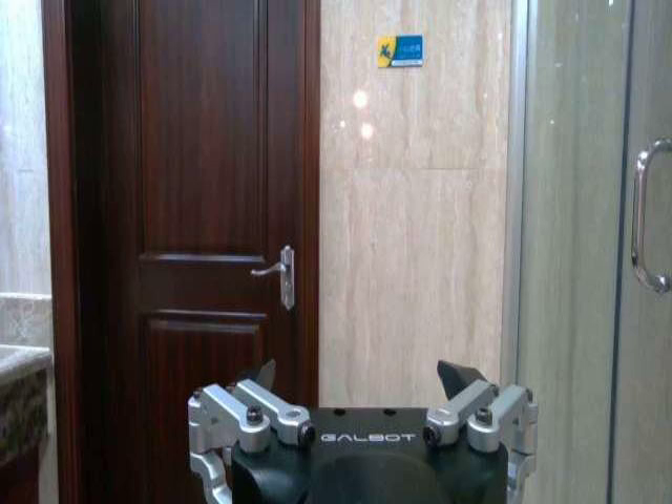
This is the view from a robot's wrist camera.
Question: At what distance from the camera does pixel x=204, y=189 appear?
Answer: ~104.2 centimeters

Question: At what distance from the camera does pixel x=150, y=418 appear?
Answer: ~109.2 centimeters

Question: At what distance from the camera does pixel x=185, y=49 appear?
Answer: ~103.0 centimeters

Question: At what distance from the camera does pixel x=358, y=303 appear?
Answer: ~91.2 centimeters

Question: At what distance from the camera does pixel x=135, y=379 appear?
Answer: ~108.8 centimeters

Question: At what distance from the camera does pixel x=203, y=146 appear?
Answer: ~103.7 centimeters

